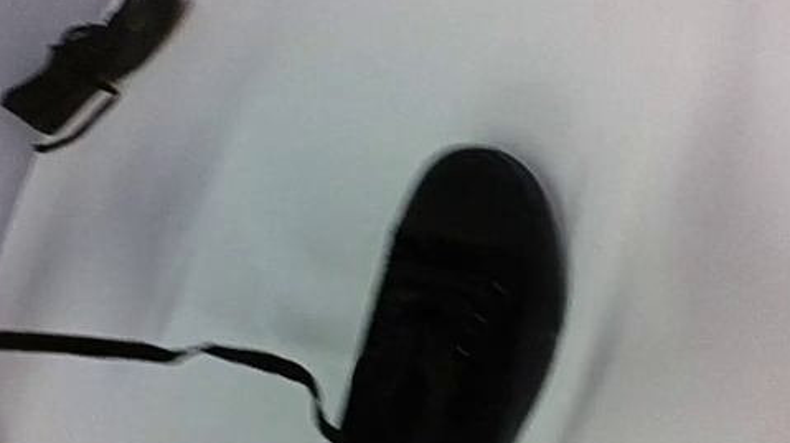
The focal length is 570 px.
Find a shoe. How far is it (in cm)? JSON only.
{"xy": [454, 358], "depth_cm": 24.6}
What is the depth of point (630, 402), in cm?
24.5
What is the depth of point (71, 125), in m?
0.549
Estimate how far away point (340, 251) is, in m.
0.338
